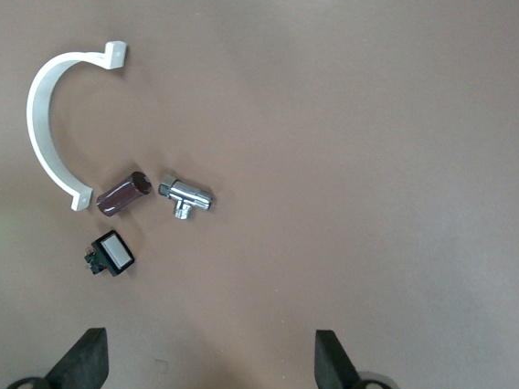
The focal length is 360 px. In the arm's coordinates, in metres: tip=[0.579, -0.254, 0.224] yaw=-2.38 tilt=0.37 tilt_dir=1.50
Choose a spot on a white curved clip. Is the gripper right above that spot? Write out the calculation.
White curved clip: at (48, 131)
Going straight down, the gripper lands at: (282, 205)
Gap right in the picture: about -0.285 m
Gap up in the picture: about 0.075 m
Picture right, in the arm's axes = (cos(yaw), sin(yaw)) = (cos(-2.38), sin(-2.38)) = (-0.724, -0.690)
Picture up, in the arm's axes = (-sin(yaw), cos(yaw)) = (0.690, -0.724)
Move = gap right * picture right + gap up * picture up = -0.285 * (-0.724, -0.690) + 0.075 * (0.690, -0.724) = (0.258, 0.142) m
Target = tip + move = (0.579, -0.254) + (0.258, 0.142) = (0.837, -0.112) m
Length of the move = sqrt(0.258^2 + 0.142^2) = 0.294 m
Lined up (within 0.02 m)? 0.294 >= 0.02, so no
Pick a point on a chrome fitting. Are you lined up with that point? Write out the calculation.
Chrome fitting: at (184, 196)
Going straight down, the gripper lands at: (282, 205)
Gap right in the picture: about -0.105 m
Gap up in the picture: about 0.007 m
Picture right, in the arm's axes = (cos(yaw), sin(yaw)) = (cos(-2.38), sin(-2.38)) = (-0.724, -0.690)
Picture up, in the arm's axes = (-sin(yaw), cos(yaw)) = (0.690, -0.724)
Move = gap right * picture right + gap up * picture up = -0.105 * (-0.724, -0.690) + 0.007 * (0.690, -0.724) = (0.081, 0.067) m
Target = tip + move = (0.579, -0.254) + (0.081, 0.067) = (0.660, -0.187) m
Length of the move = sqrt(0.081^2 + 0.067^2) = 0.105 m
Lined up (within 0.02 m)? 0.105 >= 0.02, so no
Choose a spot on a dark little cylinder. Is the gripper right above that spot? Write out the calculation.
Dark little cylinder: at (123, 192)
Going straight down, the gripper lands at: (282, 205)
Gap right in the picture: about -0.175 m
Gap up in the picture: about 0.011 m
Picture right, in the arm's axes = (cos(yaw), sin(yaw)) = (cos(-2.38), sin(-2.38)) = (-0.724, -0.690)
Picture up, in the arm's axes = (-sin(yaw), cos(yaw)) = (0.690, -0.724)
Move = gap right * picture right + gap up * picture up = -0.175 * (-0.724, -0.690) + 0.011 * (0.690, -0.724) = (0.134, 0.113) m
Target = tip + move = (0.579, -0.254) + (0.134, 0.113) = (0.713, -0.141) m
Length of the move = sqrt(0.134^2 + 0.113^2) = 0.175 m
Lined up (within 0.02 m)? 0.175 >= 0.02, so no
